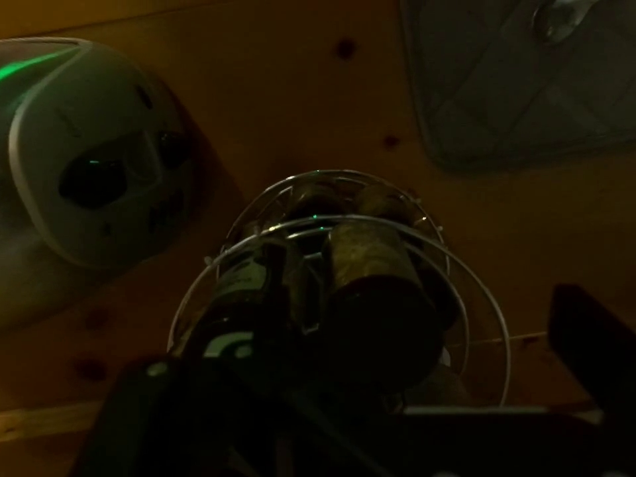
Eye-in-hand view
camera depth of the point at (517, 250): 41.8 cm
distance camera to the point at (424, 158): 39.1 cm
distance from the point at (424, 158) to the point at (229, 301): 25.1 cm
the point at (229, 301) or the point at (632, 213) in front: the point at (229, 301)
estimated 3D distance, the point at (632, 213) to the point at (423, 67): 22.2 cm
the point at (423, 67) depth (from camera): 36.5 cm
